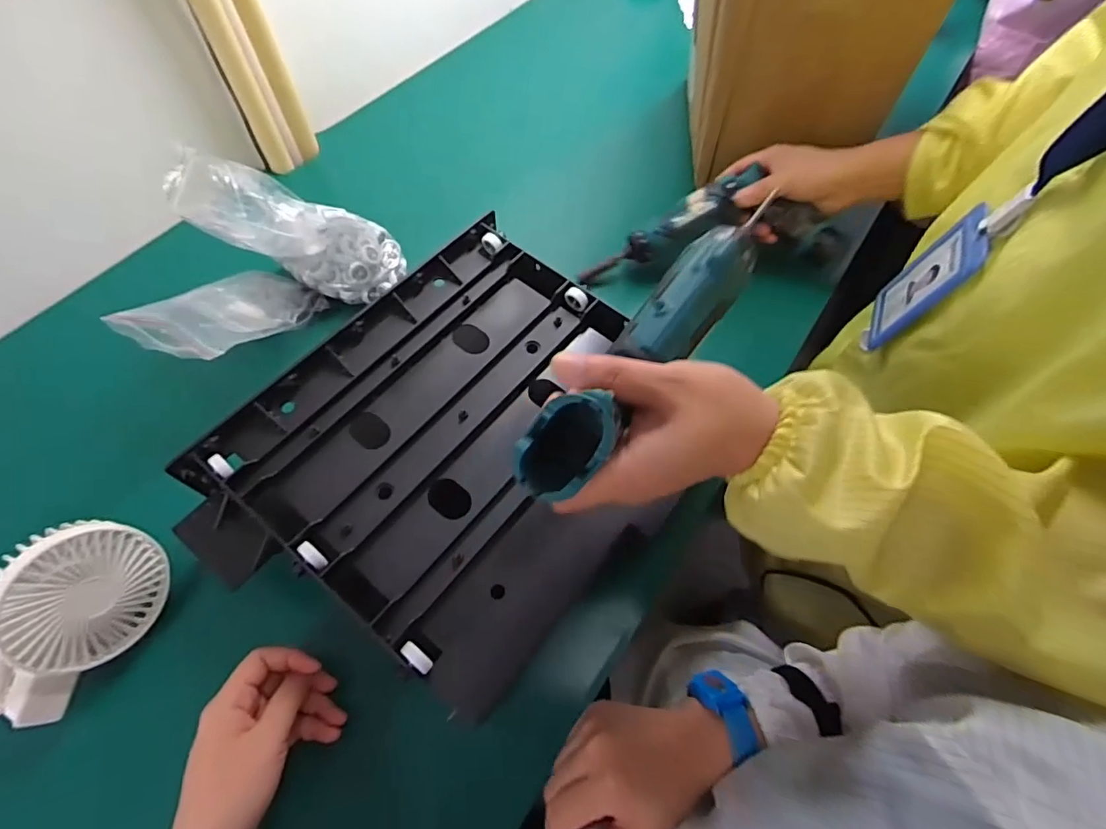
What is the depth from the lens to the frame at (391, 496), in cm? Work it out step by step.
Edge pixels: (524, 250), (222, 581)
True size across the view ≈ 35.3 cm
Size in pixels = sqrt((524 - 222)^2 + (581 - 250)^2) = 448 px
Focal length ≈ 530 px
Depth = focal length * true size / size in pixels = 530 * 35.3 / 448 = 41.8 cm
